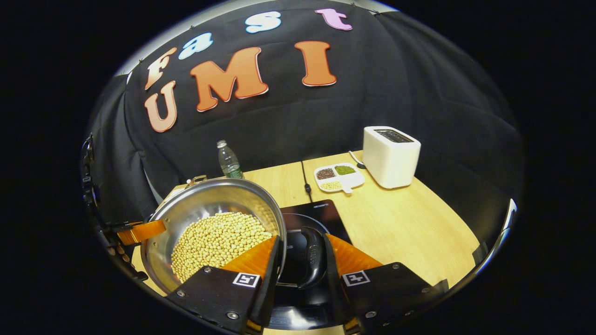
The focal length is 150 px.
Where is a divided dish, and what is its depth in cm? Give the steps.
Location: (339, 176)
Edges: (316, 182), (363, 175)
Size in pixels = sqrt((363 - 316)^2 + (182 - 175)^2) = 48 px
Physical size: about 16.7 cm
Depth = focal length * physical size / size in pixels = 150 * 16.7 / 48 = 52.2 cm
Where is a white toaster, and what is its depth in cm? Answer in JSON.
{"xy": [391, 155], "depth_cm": 34.0}
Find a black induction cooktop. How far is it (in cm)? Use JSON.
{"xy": [321, 211], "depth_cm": 33.8}
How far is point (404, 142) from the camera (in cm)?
33.0
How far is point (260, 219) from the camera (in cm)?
25.1
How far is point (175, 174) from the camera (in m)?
0.767
